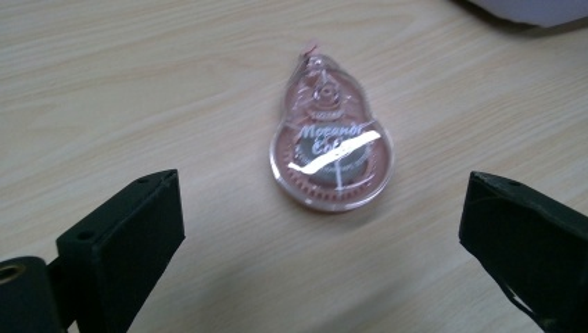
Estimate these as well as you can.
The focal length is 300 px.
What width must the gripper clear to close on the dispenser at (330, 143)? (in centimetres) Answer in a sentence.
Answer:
The dispenser at (330, 143) is approximately 5.2 centimetres in width.
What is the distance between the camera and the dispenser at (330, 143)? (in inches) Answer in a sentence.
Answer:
The dispenser at (330, 143) is at a depth of 4.9 inches.
